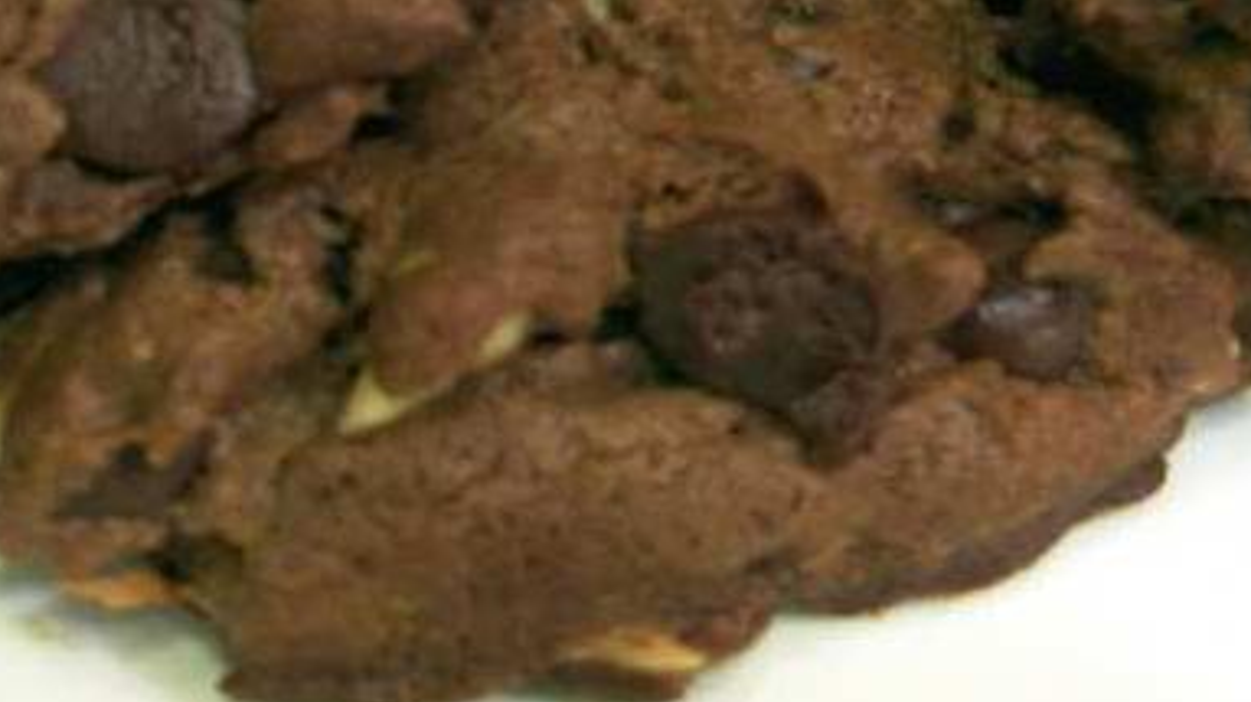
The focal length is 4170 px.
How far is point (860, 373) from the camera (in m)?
0.224
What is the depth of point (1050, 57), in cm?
24.1
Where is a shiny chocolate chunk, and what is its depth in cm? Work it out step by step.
Location: (759, 308)
Opposite edges: (635, 266), (877, 344)
Size in pixels = sqrt((877 - 635)^2 + (344 - 266)^2) = 254 px
Physical size ≈ 1.4 cm
Distance from the camera = focal length * physical size / size in pixels = 4170 * 1.4 / 254 = 23.0 cm
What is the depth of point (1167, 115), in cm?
23.3
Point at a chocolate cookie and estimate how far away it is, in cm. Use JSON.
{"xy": [615, 331], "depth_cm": 22.5}
